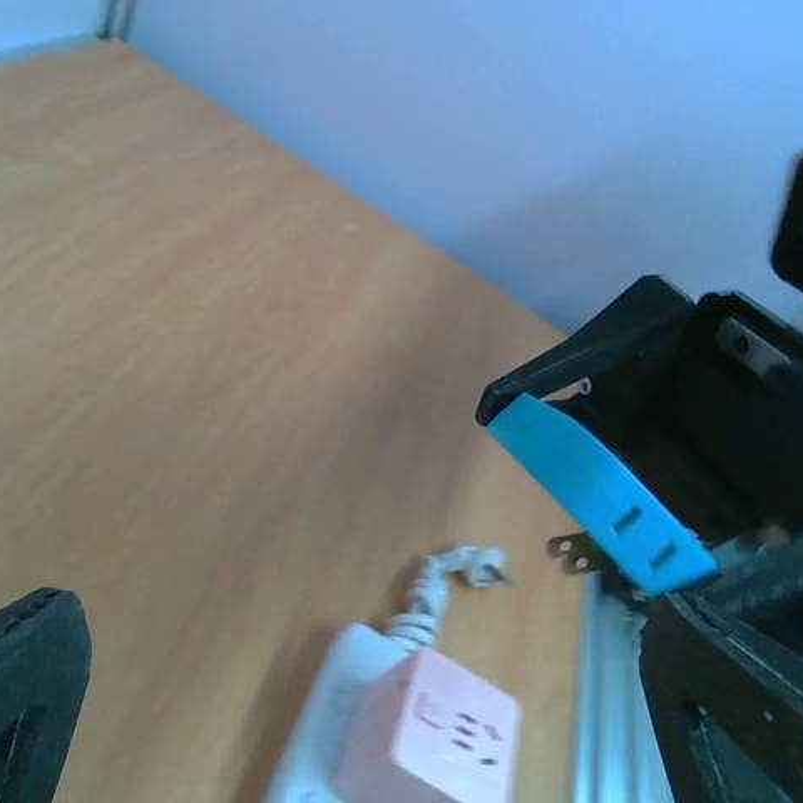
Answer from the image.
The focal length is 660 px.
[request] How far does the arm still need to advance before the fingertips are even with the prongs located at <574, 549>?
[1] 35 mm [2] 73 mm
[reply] [2]
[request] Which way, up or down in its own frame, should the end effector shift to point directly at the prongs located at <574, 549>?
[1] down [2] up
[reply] [1]
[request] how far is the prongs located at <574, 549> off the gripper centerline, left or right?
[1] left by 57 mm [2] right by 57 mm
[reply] [2]
